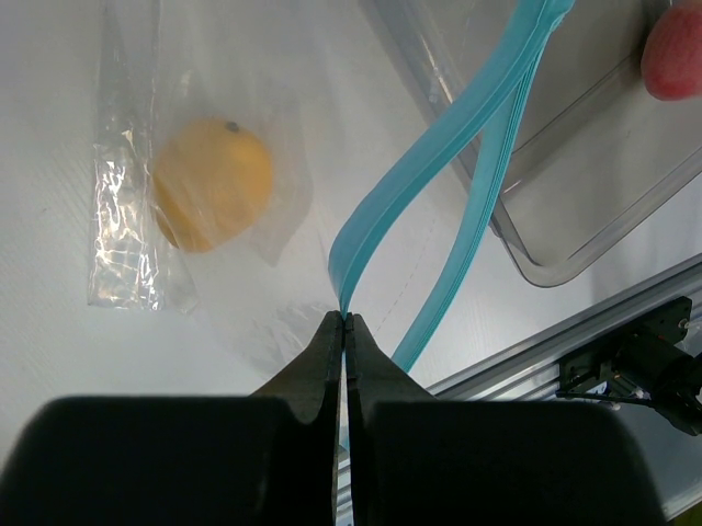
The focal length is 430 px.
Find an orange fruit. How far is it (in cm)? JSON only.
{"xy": [213, 172], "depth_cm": 29.4}
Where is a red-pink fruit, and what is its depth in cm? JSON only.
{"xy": [671, 63], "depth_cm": 33.8}
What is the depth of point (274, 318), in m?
0.362
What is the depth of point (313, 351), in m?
0.104
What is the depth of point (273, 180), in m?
0.314
